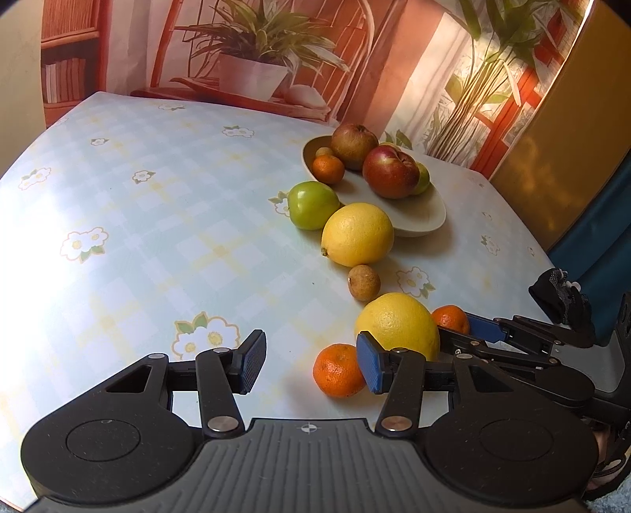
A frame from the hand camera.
Input: What is the distance between the camera and the lemon located at (395,317)?
Output: 18.5cm
Input: For a two-finger grasp, how wide is the green apple located at (312,202)?
Output: 4.6cm
Input: For this image, determine the depth of the green apple located at (312,202).
Output: 25.1cm
